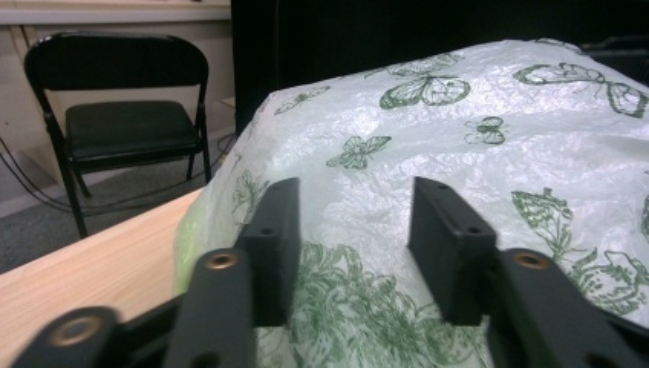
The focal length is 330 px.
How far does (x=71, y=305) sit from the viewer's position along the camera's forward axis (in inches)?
13.91

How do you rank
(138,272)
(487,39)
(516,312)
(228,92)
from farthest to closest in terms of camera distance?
(228,92) > (487,39) > (138,272) > (516,312)

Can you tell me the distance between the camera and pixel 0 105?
1.101 meters

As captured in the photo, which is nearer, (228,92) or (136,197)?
(136,197)

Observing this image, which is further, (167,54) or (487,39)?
(487,39)

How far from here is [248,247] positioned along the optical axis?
73 mm

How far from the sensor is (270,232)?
0.245 ft

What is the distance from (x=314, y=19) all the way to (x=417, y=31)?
1.665 feet

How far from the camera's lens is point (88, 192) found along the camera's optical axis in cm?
143.6

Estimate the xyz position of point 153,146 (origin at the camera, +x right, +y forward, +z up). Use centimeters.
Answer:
(-57.1, 110.4, 12.5)

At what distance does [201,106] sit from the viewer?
1168mm

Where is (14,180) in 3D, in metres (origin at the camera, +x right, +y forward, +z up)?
(-1.239, 1.316, 0.016)

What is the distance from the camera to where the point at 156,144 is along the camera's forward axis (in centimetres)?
110.8

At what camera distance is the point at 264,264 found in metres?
0.073

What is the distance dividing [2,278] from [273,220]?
46.2 cm

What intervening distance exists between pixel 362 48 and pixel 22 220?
1.526 m

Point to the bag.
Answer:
(473,108)

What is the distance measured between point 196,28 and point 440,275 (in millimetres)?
1792
